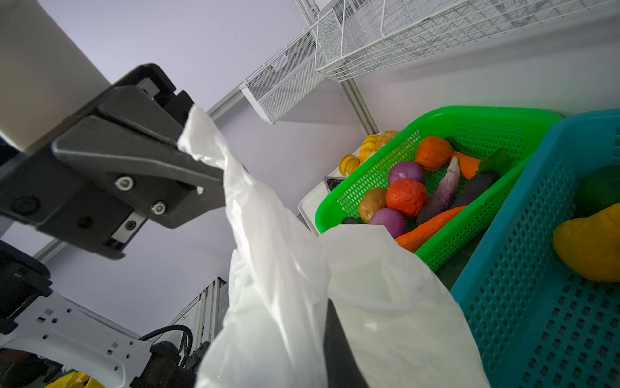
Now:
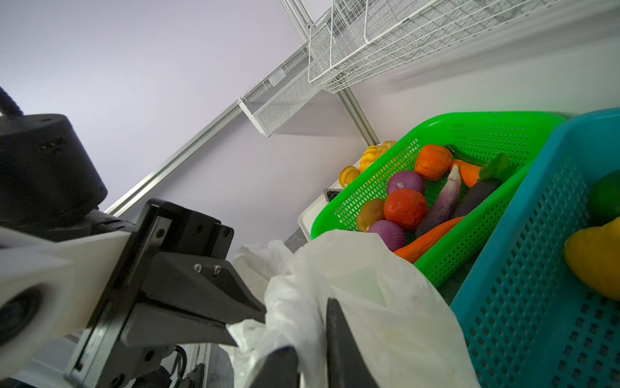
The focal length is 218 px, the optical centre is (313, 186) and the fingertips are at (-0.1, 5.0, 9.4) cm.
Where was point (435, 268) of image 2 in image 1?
[436, 253]
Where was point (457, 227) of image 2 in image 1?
[459, 217]
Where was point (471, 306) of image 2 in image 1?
[471, 287]
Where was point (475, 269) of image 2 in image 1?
[475, 255]
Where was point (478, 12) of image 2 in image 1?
[496, 17]
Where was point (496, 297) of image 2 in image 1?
[493, 279]
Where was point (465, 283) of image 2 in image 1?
[465, 268]
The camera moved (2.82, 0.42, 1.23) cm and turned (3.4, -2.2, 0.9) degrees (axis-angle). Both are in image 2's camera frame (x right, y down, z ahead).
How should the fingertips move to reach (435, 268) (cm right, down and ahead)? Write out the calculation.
In image 1: (436, 253)
Lens distortion: small
With the camera's turn undone = (436, 253) rotated by (-3.4, 2.2, -0.9) degrees = (451, 267)
Shift in x = 451 - 435 = 16 px
Pixels from centre = 451 - 313 = 138 px
Depth = (focal length * move right - pixels from centre * move ahead) / shift = (218 * 2.82 - 138 * 1.23) / 16 = (614.76 - 169.74) / 16 = 445.02 / 16 = 27.8 cm
Right of the camera: about 15.7 cm
Down from the camera: about 9.8 cm
From the fingertips = (right, down, depth) - fingertips = (15.7, 9.8, 27.8) - (-0.1, 5.0, 9.4) = (15.8, 4.8, 18.4) cm
Between the fingers? no
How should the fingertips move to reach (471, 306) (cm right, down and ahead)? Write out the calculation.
In image 1: (471, 287)
Lens distortion: small
With the camera's turn undone = (471, 287) rotated by (-3.4, 2.2, -0.9) degrees = (491, 304)
Shift in x = 491 - 471 = 20 px
Pixels from centre = 491 - 313 = 178 px
Depth = (focal length * move right - pixels from centre * move ahead) / shift = (218 * 2.82 - 178 * 1.23) / 20 = (614.76 - 218.94) / 20 = 395.82 / 20 = 19.8 cm
Right of the camera: about 14.5 cm
Down from the camera: about 10.2 cm
From the fingertips = (right, down, depth) - fingertips = (14.5, 10.2, 19.8) - (-0.1, 5.0, 9.4) = (14.6, 5.2, 10.4) cm
Between the fingers? no
